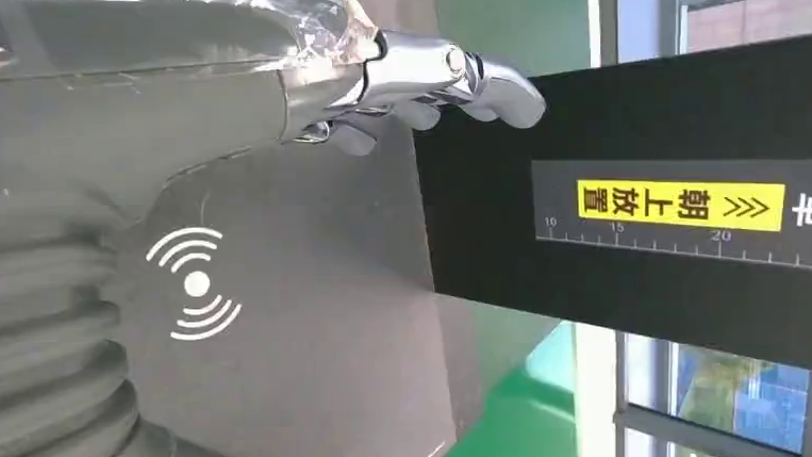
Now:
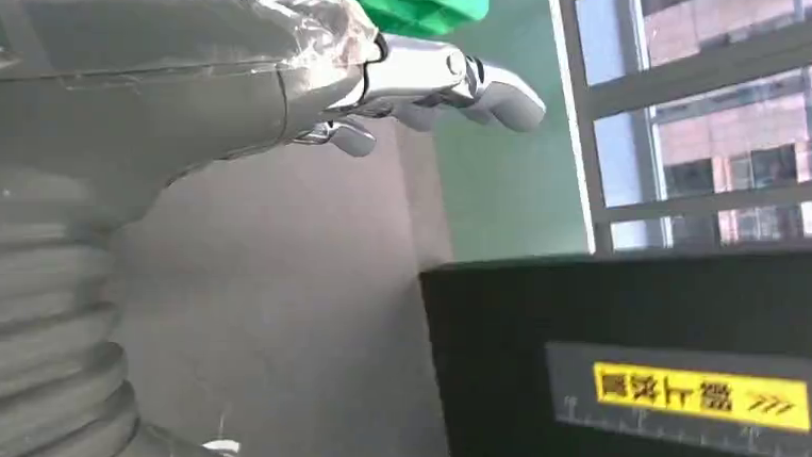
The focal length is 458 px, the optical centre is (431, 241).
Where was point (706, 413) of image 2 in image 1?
[681, 222]
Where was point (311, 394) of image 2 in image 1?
[294, 203]
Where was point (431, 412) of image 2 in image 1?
[417, 241]
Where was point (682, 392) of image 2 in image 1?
[661, 203]
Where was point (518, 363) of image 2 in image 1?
[503, 187]
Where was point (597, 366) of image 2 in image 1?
[580, 183]
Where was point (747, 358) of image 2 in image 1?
[731, 162]
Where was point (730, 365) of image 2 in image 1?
[713, 172]
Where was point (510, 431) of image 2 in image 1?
[491, 256]
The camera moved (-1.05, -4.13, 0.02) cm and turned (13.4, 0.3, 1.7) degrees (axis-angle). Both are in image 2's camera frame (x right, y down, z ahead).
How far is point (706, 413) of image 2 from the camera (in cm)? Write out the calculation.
In image 1: (681, 222)
Lens distortion: small
Without the rotation = (681, 222) rotated by (-13.4, -0.3, -1.7) degrees = (683, 323)
Shift in y = 323 - 413 = -90 px
Pixels from centre = 323 - 241 = 82 px
Depth = (focal length * move down - pixels from centre * move ahead) / shift = (458 * (-4.13) - 82 * 0.02) / (-90) = (-1891.54 - 1.64) / (-90) = -1893.18 / (-90) = 21.0 cm
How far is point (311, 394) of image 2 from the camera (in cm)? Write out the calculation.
In image 1: (294, 203)
Lens distortion: small
Without the rotation = (294, 203) rotated by (-13.4, -0.3, -1.7) degrees = (291, 315)
Shift in y = 315 - 394 = -79 px
Pixels from centre = 315 - 241 = 74 px
Depth = (focal length * move down - pixels from centre * move ahead) / shift = (458 * (-4.13) - 74 * 0.02) / (-79) = (-1891.54 - 1.48) / (-79) = -1893.02 / (-79) = 24.0 cm
